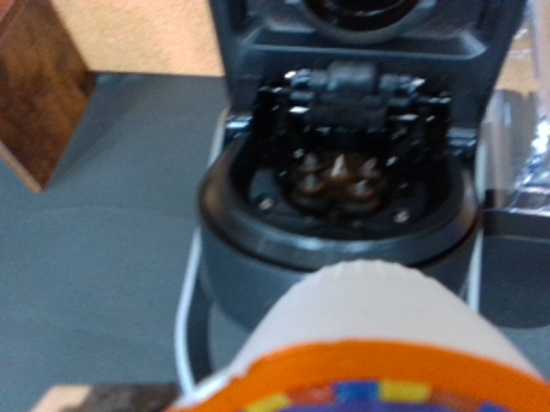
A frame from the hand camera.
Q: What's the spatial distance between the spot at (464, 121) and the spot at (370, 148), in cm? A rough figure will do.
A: 4 cm
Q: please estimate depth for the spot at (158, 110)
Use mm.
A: 625 mm
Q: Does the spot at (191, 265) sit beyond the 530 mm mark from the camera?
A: no
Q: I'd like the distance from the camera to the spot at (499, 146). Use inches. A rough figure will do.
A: 11 in
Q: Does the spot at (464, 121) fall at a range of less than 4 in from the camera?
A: no
